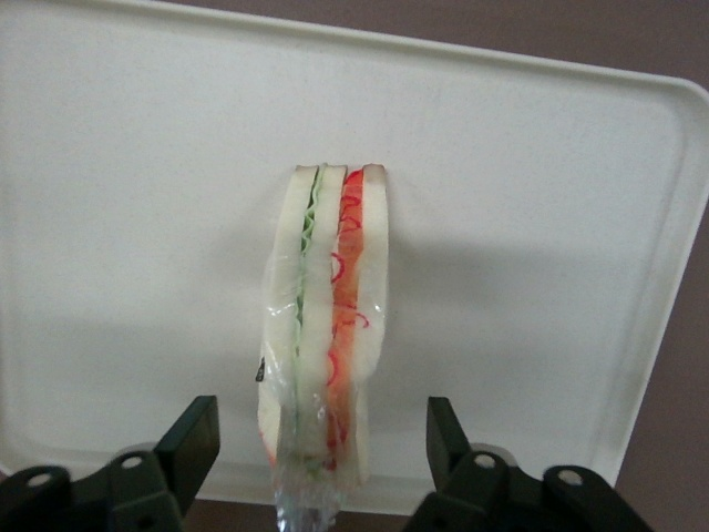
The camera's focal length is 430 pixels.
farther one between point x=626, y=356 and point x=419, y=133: point x=626, y=356
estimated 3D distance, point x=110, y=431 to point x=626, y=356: 0.31 meters
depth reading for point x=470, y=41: 0.21 meters
